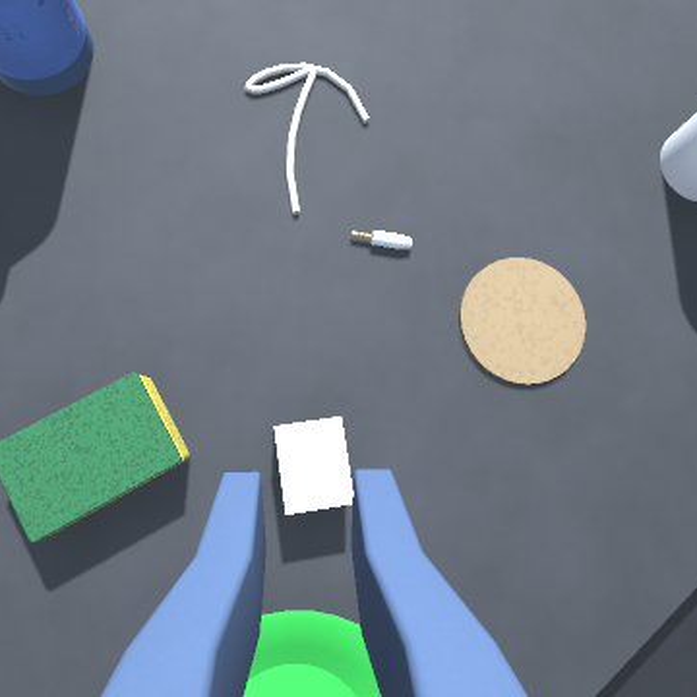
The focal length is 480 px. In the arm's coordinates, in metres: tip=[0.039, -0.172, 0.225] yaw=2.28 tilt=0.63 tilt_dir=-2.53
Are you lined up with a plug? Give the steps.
Plug: at (386, 239)
Where the gripper would land if lowered straight down: (284, 457)
Gap right in the image: about 0.068 m
Gap up in the image: about 0.136 m
Image right, in the arm's axes = (cos(yaw), sin(yaw)) = (cos(2.28), sin(2.28)) = (-0.651, 0.759)
Image up, in the arm's axes = (-sin(yaw), cos(yaw)) = (-0.759, -0.651)
Move = gap right * image right + gap up * image up = 0.068 * (-0.651, 0.759) + 0.136 * (-0.759, -0.651) = (-0.147, -0.037) m
New position = tip + move = (0.039, -0.172) + (-0.147, -0.037) = (-0.108, -0.209) m
Length of the move = sqrt((-0.147)^2 + (-0.037)^2) = 0.152 m
Lined up (within 0.02 m)? 0.152 >= 0.02, so no
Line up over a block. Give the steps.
Block: at (314, 465)
Where the gripper would land if lowered straight down: (284, 457)
Gap right in the image: about 0.017 m
Gap up in the image: about -0.005 m
Image right, in the arm's axes = (cos(yaw), sin(yaw)) = (cos(2.28), sin(2.28)) = (-0.651, 0.759)
Image up, in the arm's axes = (-sin(yaw), cos(yaw)) = (-0.759, -0.651)
Move = gap right * image right + gap up * image up = 0.017 * (-0.651, 0.759) + (-0.005) * (-0.759, -0.651) = (-0.007, 0.016) m
New position = tip + move = (0.039, -0.172) + (-0.007, 0.016) = (0.032, -0.156) m
Length of the move = sqrt((-0.007)^2 + 0.016^2) = 0.017 m
Lined up already (within 0.02 m)? 0.017 < 0.02, so yes
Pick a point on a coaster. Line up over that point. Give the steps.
Coaster: at (521, 320)
Where the gripper would land if lowered straight down: (284, 457)
Gap right in the image: about 0.159 m
Gap up in the image: about 0.082 m
Image right, in the arm's axes = (cos(yaw), sin(yaw)) = (cos(2.28), sin(2.28)) = (-0.651, 0.759)
Image up, in the arm's axes = (-sin(yaw), cos(yaw)) = (-0.759, -0.651)
Move = gap right * image right + gap up * image up = 0.159 * (-0.651, 0.759) + 0.082 * (-0.759, -0.651) = (-0.166, 0.067) m
New position = tip + move = (0.039, -0.172) + (-0.166, 0.067) = (-0.127, -0.105) m
Length of the move = sqrt((-0.166)^2 + 0.067^2) = 0.179 m
Lined up already (within 0.02 m)? 0.179 >= 0.02, so no
